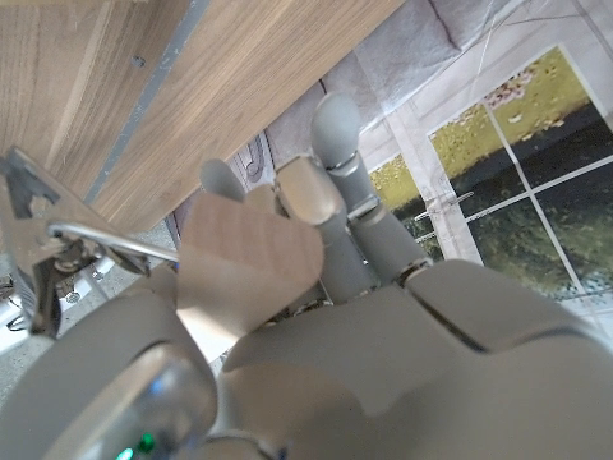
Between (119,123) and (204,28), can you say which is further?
(119,123)

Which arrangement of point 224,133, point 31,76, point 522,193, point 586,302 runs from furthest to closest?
point 224,133 → point 522,193 → point 586,302 → point 31,76

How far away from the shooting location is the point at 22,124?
31.6cm

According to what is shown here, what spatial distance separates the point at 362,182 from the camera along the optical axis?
107mm

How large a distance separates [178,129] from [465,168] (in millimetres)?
440

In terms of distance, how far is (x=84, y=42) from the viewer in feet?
0.87

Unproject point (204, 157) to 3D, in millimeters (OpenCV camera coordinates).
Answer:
(-223, -144, 601)

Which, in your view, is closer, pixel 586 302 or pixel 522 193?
pixel 586 302

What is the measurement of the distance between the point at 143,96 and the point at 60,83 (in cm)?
9.2

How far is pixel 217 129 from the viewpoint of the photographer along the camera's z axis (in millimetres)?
519

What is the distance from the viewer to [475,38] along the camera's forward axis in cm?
38.7

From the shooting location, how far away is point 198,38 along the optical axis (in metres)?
0.33

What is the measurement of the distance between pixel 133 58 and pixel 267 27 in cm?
16.4

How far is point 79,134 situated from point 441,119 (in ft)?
1.67

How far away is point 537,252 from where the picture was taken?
35.2 cm

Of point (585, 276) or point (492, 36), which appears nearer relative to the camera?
point (585, 276)

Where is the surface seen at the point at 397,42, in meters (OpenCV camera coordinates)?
(0.132, -0.255, 0.444)

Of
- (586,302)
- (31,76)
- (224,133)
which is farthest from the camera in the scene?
(224,133)

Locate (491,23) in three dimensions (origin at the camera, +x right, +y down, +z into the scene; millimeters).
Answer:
(221, -230, 376)

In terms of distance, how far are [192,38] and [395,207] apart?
14.04 inches

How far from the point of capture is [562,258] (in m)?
0.34

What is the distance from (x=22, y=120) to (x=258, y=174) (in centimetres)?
40.5

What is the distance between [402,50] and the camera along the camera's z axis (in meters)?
0.44
